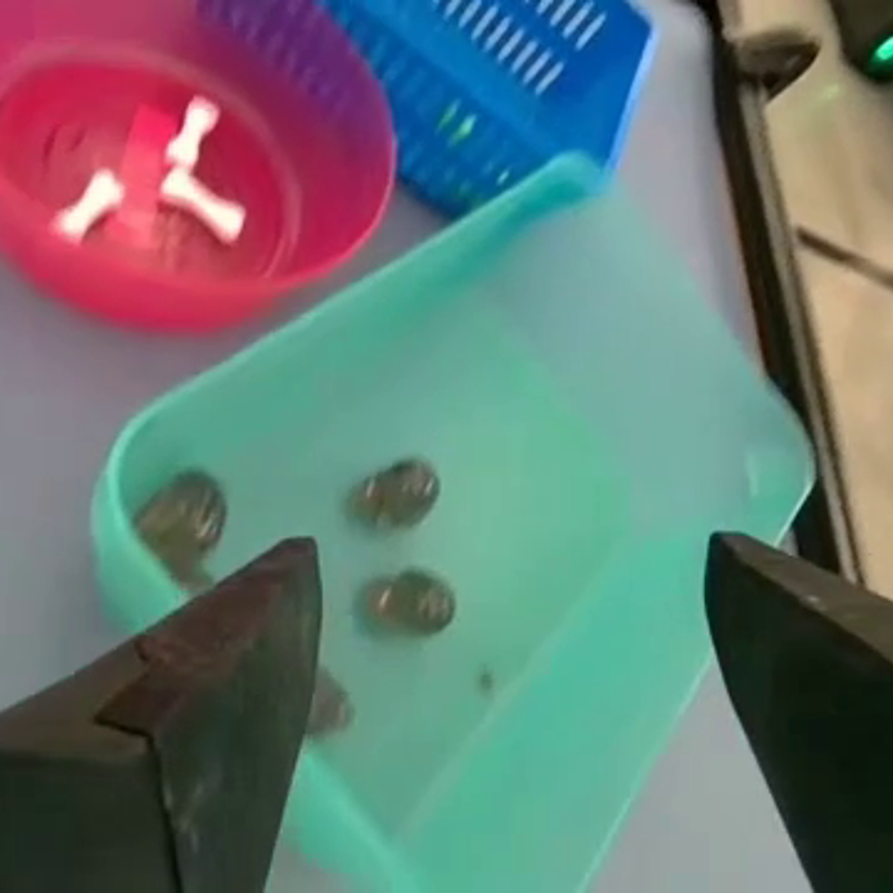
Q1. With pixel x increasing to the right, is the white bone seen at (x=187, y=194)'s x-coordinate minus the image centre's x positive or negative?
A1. negative

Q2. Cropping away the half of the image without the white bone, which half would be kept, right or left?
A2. left

